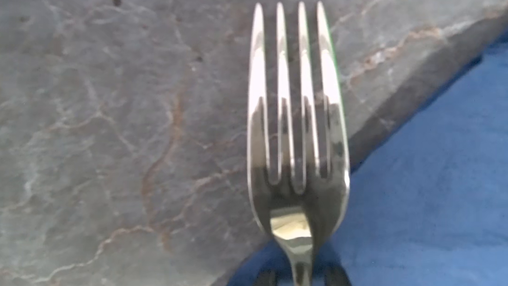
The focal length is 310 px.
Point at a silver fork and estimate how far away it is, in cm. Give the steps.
Location: (297, 194)
Opposite edges: (250, 198), (347, 196)
Apparent size = sqrt((347 - 250)^2 + (198 - 196)^2) = 97 px
Real size ≈ 2.6 cm
Distance from the camera = focal length * real size / apparent size = 310 * 2.6 / 97 = 8.3 cm
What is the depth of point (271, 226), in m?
0.084
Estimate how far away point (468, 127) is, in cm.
8.3
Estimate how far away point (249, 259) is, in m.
0.093
